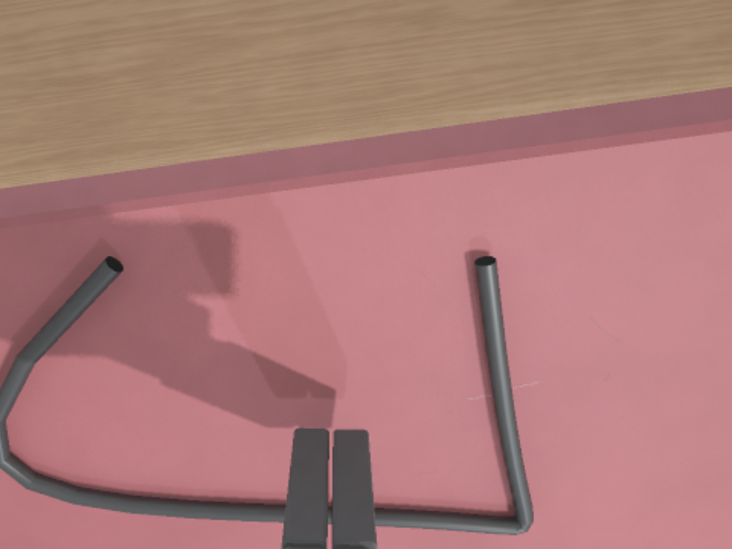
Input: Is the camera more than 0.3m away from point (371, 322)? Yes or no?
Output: No.
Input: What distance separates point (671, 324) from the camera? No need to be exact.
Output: 0.17m.
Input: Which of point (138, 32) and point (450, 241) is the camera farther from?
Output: Point (138, 32).
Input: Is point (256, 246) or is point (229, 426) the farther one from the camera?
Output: Point (229, 426).
